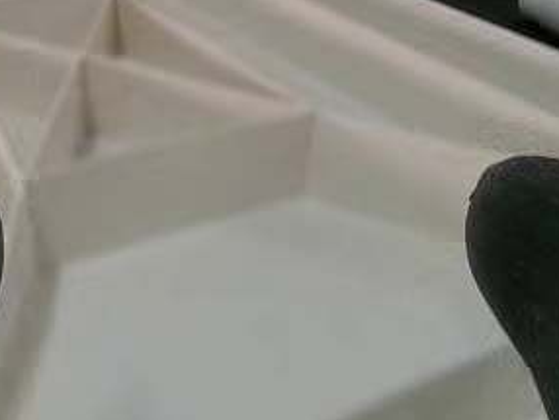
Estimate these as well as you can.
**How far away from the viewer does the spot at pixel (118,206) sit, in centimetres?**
24.0 cm

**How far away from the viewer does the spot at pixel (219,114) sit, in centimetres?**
28.9 cm

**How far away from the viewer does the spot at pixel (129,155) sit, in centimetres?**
23.9 cm

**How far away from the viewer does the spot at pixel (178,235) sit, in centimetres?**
24.5 cm

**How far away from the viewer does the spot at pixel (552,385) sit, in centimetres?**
9.0 cm

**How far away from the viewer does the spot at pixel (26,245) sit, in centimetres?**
21.8 cm

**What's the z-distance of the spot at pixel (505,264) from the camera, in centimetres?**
9.8 cm

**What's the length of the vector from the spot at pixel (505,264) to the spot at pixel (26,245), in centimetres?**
15.4 cm

